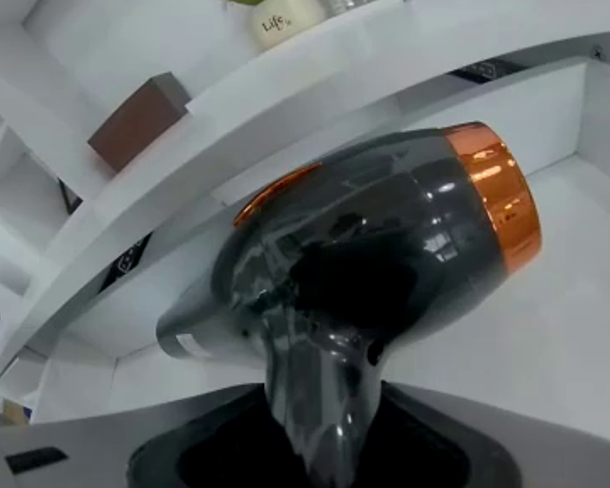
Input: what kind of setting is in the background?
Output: it's an indoor spot with white shelves.
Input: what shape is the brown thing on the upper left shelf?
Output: it's a rectangular block or box shape.
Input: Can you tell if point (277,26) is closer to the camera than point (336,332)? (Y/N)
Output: N
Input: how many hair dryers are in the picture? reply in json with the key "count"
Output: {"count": 1}
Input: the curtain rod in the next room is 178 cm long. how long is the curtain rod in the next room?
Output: 178 cm
